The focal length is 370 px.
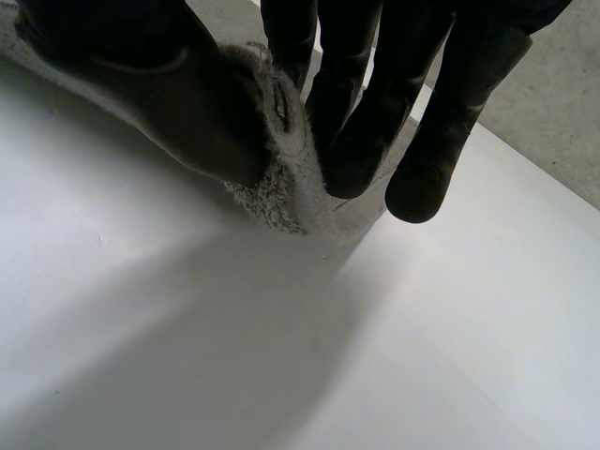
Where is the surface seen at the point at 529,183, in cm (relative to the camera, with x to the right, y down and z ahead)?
(32.6, -5.4, 51.4)

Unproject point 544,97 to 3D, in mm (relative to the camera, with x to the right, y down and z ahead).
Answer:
(387, -194, 571)

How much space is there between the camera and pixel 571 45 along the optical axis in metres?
0.533

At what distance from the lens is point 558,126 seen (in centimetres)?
57.2

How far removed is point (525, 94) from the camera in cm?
58.3

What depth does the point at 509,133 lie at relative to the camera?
614mm

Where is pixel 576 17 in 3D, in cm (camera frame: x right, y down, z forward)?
(39.7, -29.1, 52.1)

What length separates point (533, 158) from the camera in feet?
1.986

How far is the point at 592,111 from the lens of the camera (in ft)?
1.782

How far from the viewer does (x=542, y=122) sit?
583 millimetres

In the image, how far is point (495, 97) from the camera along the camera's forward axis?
0.607 metres

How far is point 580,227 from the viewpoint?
0.481m
